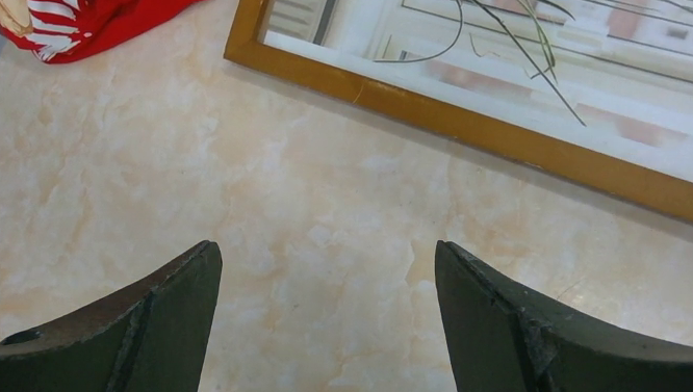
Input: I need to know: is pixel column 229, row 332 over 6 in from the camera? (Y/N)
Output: Y
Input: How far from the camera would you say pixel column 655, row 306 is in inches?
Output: 10.6
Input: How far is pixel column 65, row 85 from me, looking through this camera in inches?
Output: 15.8
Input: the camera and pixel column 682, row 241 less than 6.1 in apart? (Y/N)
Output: N
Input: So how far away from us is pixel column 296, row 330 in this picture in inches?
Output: 12.7
